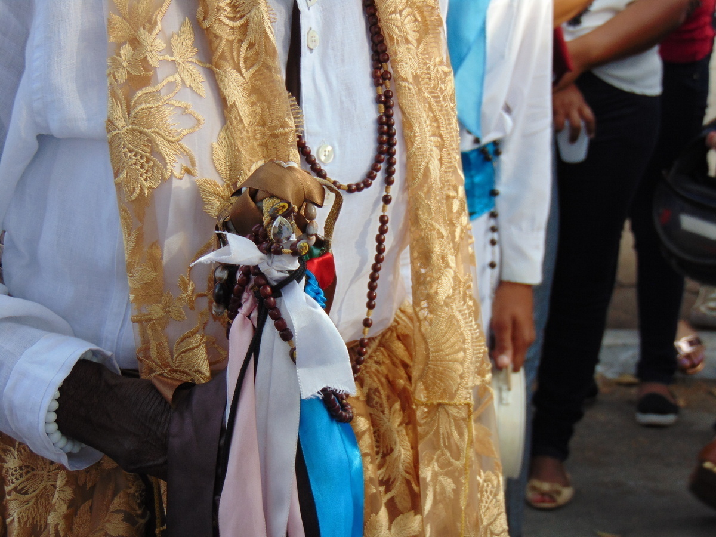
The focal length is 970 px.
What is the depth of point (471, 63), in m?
1.531
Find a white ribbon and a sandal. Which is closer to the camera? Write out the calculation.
White ribbon: at (299, 317), depth: about 108.2 cm
Sandal: at (550, 491), depth: about 216.8 cm
Comparison: 108.2 < 216.8
Closer: white ribbon
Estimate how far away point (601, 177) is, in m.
1.980
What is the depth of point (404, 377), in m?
1.371
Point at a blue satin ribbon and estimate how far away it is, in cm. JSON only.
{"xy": [480, 179], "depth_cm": 163.1}
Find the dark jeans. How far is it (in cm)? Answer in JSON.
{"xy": [589, 253], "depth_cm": 205.0}
